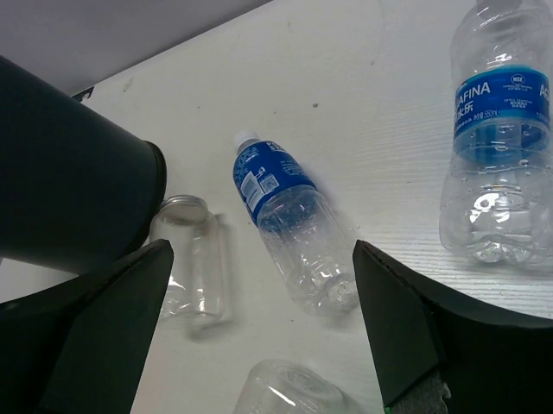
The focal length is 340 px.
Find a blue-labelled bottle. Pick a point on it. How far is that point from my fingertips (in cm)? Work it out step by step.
Where the fingertips would meet: pixel (262, 249), depth ≈ 14.9 cm
Blue-labelled bottle: pixel (285, 220), depth ≈ 29.0 cm
Forward = object depth - fingertip depth = 29.0 - 14.9 = 14.1 cm
Right of the fingertips ≈ 1.4 cm
Down from the fingertips ≈ -1.0 cm
Straight-line distance = √(forward² + right² + down²) = √(14.1² + 1.4² + (-1.0)²) = 14.2 cm
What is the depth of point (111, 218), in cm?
42.2
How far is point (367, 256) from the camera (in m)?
0.133
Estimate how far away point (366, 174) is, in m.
0.314
